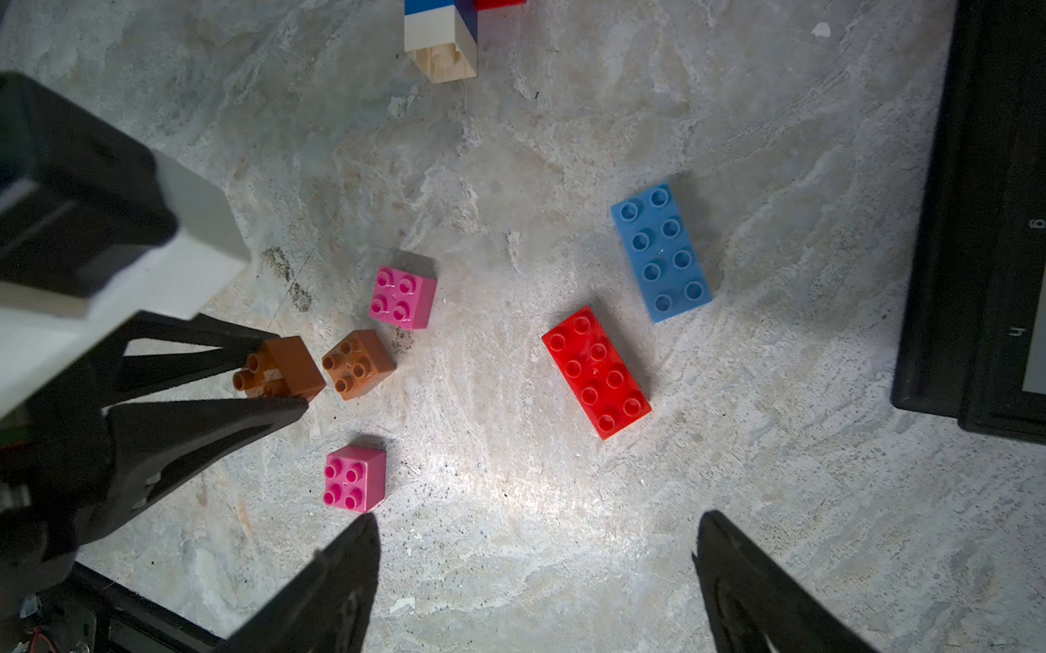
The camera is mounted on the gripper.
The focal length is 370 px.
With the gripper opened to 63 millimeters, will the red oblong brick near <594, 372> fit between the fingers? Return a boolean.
true
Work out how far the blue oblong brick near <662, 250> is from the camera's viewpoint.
188 millimeters
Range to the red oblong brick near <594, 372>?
198 millimeters
